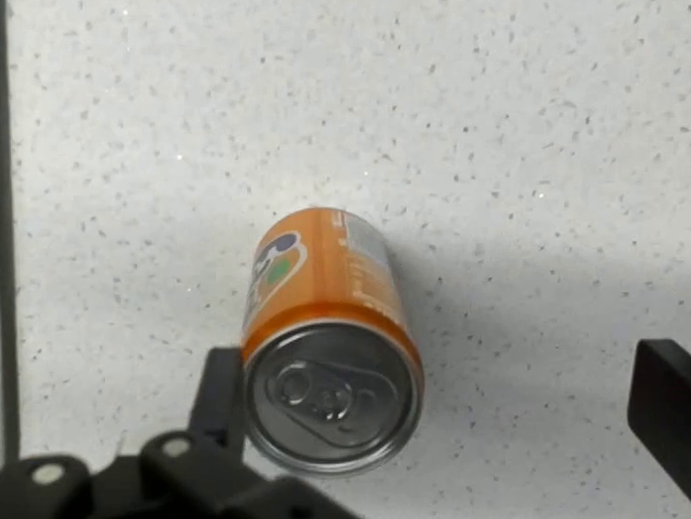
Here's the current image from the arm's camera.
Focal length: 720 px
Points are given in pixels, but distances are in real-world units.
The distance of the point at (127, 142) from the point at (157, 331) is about 0.083 m.
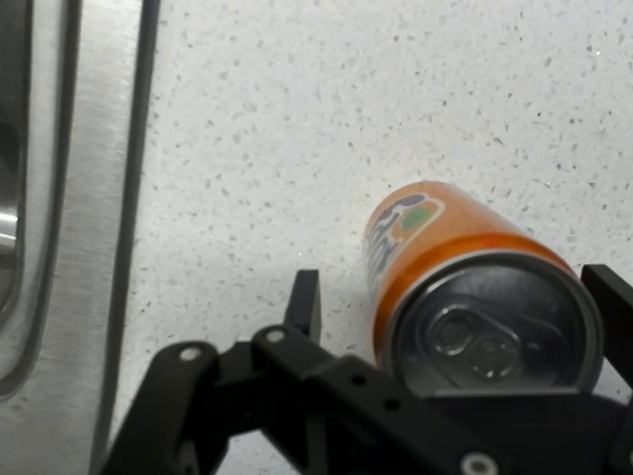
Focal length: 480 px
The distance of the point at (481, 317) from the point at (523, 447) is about 0.042 m.
